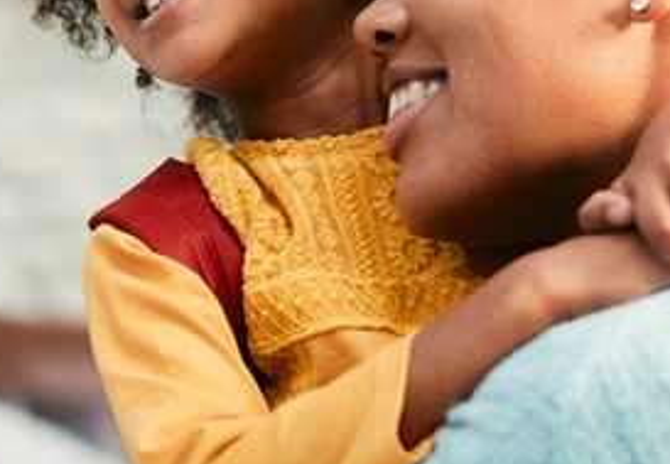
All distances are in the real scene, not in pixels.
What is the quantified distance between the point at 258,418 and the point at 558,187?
0.22 metres

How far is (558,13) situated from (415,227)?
0.50 ft

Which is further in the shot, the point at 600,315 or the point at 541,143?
the point at 541,143

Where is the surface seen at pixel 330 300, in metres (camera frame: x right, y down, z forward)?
(0.00, 0.04, 0.91)

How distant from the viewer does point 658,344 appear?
1.98 ft

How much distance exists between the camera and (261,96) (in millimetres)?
1102

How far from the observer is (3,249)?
4.41m

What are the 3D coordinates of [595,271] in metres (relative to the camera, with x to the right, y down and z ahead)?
(0.12, 0.02, 0.67)

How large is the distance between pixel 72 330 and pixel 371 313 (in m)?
3.09

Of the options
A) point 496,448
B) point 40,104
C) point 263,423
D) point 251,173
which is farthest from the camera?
point 40,104

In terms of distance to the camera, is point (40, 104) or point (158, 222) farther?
point (40, 104)

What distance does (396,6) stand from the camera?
84cm

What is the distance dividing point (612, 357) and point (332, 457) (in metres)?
0.15

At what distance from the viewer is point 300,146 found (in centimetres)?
104

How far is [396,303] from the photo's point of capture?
935 millimetres

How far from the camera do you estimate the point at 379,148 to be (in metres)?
1.03

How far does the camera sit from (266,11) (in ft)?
3.43

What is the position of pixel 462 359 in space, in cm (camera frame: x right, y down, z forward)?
(6, 6, 67)

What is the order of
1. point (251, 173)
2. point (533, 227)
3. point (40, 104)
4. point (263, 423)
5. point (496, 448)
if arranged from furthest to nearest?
point (40, 104) > point (251, 173) > point (533, 227) > point (263, 423) > point (496, 448)

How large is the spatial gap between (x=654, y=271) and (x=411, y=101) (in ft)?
0.78

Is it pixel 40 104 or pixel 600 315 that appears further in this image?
pixel 40 104

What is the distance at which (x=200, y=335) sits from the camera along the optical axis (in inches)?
34.2

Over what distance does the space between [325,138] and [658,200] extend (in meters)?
0.43
